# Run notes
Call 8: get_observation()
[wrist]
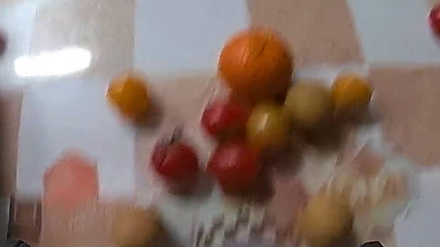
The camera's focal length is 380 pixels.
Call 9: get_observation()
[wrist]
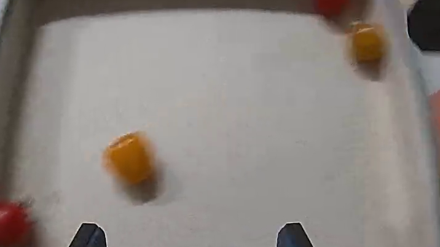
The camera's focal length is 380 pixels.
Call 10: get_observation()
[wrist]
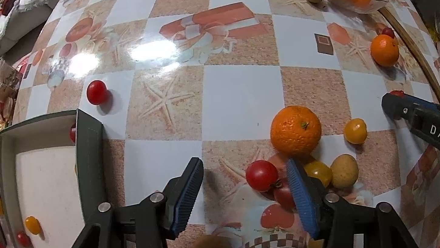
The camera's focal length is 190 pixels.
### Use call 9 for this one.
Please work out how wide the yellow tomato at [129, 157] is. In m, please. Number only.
0.020

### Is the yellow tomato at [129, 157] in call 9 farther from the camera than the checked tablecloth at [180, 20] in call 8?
No

